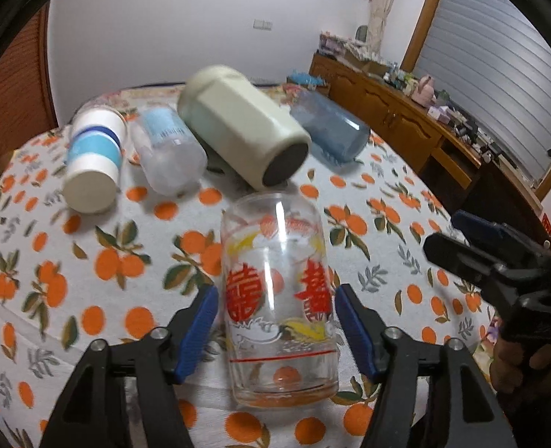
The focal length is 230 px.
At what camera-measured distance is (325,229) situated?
0.203m

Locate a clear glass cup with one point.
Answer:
(280, 298)

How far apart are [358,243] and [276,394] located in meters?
0.161

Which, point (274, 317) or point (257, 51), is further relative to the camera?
point (257, 51)

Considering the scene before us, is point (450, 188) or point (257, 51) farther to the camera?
point (257, 51)

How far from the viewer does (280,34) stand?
1.559 meters

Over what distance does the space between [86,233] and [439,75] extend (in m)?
2.149

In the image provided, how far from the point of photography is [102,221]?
151 mm

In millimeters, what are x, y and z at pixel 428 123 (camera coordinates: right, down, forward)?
(904, -606, 1022)

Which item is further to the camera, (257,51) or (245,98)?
(257,51)

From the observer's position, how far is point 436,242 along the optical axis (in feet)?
0.334

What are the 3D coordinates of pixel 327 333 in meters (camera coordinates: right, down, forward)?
(0.023, 0.048, 0.090)

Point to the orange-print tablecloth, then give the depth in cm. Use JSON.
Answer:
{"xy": [106, 265], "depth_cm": 13.0}

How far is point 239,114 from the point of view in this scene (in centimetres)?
17.4

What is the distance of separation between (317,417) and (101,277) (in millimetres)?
174

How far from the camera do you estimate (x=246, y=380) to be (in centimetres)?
7.7

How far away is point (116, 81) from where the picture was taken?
4.262 ft

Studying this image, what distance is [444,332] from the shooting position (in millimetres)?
156

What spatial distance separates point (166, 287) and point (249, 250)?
76 mm
